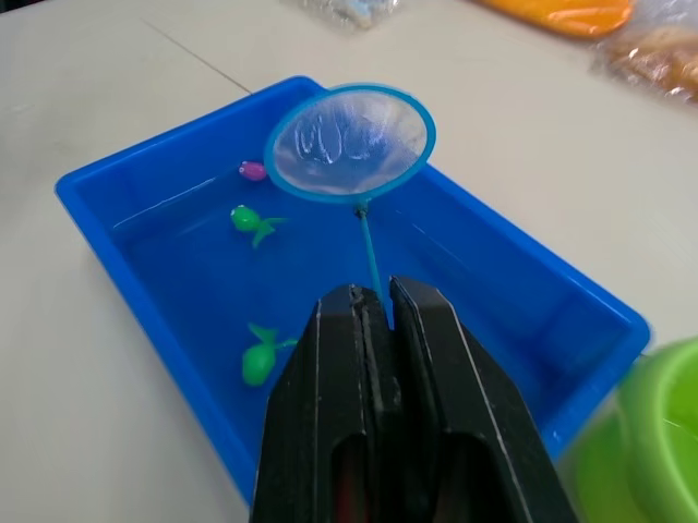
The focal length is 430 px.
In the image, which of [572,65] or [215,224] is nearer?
[215,224]

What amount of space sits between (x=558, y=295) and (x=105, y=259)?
0.25 m

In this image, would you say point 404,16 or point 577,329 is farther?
point 404,16

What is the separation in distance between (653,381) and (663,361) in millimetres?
13

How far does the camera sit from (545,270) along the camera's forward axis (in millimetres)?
226

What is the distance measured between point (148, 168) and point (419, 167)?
7.90 inches

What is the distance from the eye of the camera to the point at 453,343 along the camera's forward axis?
0.07m

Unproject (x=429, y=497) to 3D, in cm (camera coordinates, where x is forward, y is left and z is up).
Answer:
(6.1, -1.1, -3.4)

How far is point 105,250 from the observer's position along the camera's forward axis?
0.784ft

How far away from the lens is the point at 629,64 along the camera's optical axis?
1.516ft

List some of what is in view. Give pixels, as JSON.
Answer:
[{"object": "net", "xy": [349, 143]}]

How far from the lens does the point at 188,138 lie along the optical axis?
299 millimetres

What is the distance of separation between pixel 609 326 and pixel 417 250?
12.1 centimetres

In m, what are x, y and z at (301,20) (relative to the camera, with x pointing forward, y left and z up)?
(0.544, 0.063, 0.305)

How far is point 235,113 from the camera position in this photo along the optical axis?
30.9cm

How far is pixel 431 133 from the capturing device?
187mm

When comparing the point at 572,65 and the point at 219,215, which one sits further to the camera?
the point at 572,65

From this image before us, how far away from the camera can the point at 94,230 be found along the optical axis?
9.76 inches
